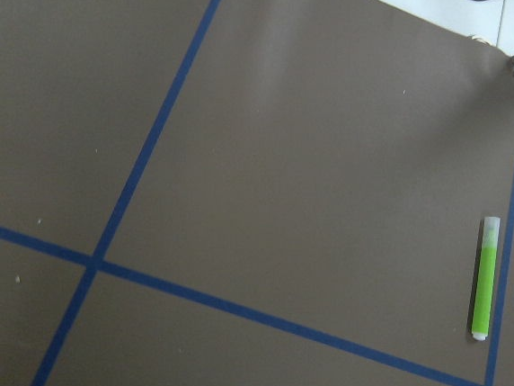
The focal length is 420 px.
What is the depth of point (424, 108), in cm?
48.7
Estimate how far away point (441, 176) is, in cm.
47.1
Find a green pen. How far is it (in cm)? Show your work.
Location: (482, 309)
Endpoints: (478, 340), (492, 217)
Size in pixels = √((492 − 478)² + (340 − 217)²) = 124 px
Actual size ≈ 13.4 cm
Depth = focal length × actual size ÷ size in pixels = 420 × 13.4 ÷ 124 = 45.4 cm
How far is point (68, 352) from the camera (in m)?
0.353
